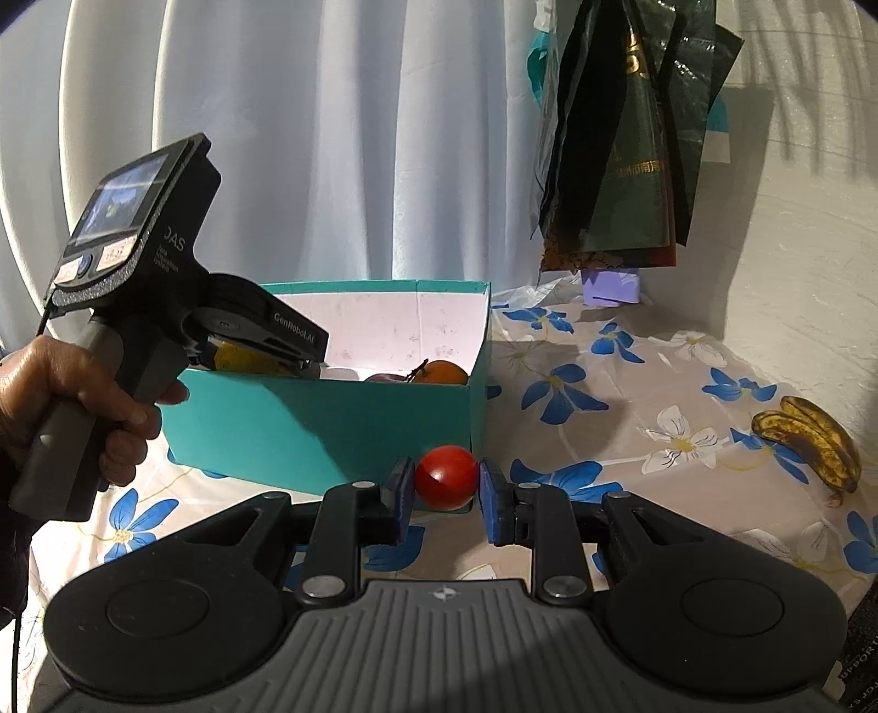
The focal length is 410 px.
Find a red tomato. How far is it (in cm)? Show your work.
Location: (446, 474)
Endpoints: (446, 445), (446, 510)
Size in pixels = 510 - 445 = 65 px
Real size ≈ 2.3 cm
Distance = focal length * real size / size in pixels = 410 * 2.3 / 65 = 14.5 cm
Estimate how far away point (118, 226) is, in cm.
12.2
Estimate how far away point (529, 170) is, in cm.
55.9
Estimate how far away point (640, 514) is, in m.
0.078
